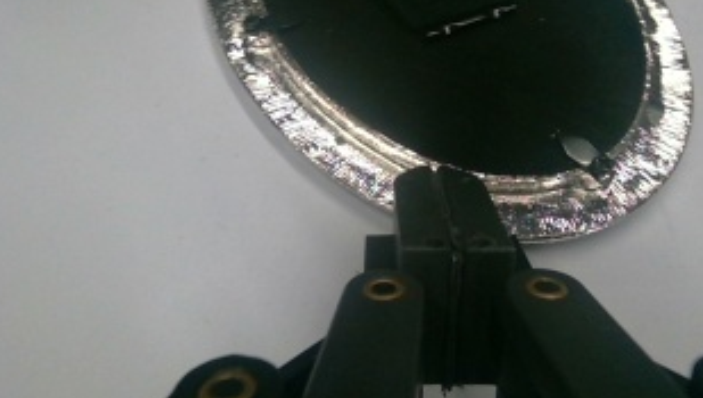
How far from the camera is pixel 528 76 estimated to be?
113mm

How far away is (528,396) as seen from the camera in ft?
0.206

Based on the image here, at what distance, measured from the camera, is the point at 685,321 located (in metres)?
0.102

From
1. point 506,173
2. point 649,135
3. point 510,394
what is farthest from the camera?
point 649,135

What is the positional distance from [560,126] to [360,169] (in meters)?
0.045

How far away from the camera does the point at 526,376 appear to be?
0.063 meters

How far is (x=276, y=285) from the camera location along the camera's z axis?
110 mm

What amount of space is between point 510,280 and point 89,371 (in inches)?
3.37

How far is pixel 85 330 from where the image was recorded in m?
0.108

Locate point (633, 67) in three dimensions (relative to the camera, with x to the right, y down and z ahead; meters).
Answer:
(0.070, -0.033, 0.116)

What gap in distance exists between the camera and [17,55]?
5.65 inches

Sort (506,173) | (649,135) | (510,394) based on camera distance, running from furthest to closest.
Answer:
1. (649,135)
2. (506,173)
3. (510,394)

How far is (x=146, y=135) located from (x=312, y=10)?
53mm

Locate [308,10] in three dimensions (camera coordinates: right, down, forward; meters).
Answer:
(-0.011, -0.049, 0.128)

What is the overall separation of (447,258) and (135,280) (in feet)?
0.242

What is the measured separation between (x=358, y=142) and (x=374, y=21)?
0.042 metres

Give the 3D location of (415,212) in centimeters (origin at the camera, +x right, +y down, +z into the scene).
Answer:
(1.1, 0.2, 8.1)

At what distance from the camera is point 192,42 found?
144 mm

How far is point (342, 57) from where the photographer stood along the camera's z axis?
0.383ft

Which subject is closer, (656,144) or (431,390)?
(431,390)

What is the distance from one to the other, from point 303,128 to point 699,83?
0.366 ft

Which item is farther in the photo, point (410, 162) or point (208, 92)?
point (208, 92)
